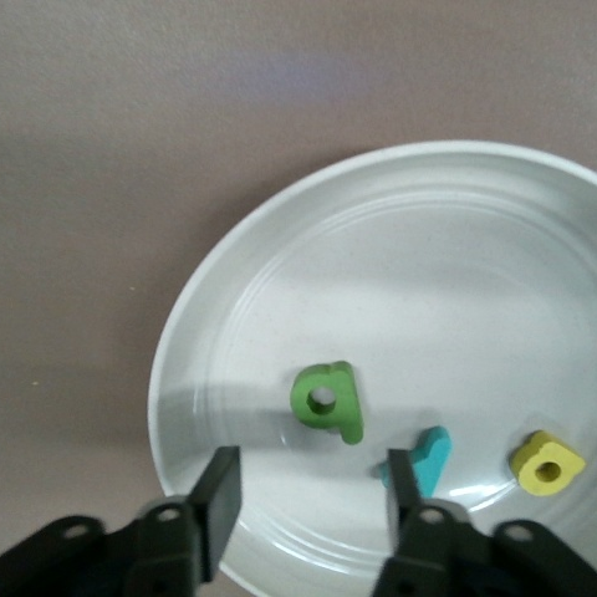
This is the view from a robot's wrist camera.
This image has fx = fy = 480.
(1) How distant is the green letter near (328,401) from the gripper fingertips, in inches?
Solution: 1.2 in
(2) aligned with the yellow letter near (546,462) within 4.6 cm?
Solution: no
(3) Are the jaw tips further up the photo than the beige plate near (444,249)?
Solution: no
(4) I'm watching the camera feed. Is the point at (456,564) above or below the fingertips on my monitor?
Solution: below
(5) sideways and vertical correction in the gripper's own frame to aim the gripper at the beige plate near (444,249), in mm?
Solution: 45 mm to the right and 77 mm up
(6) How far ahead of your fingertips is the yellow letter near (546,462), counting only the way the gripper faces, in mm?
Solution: 36 mm
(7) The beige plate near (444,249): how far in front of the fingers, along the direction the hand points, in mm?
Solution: 15 mm
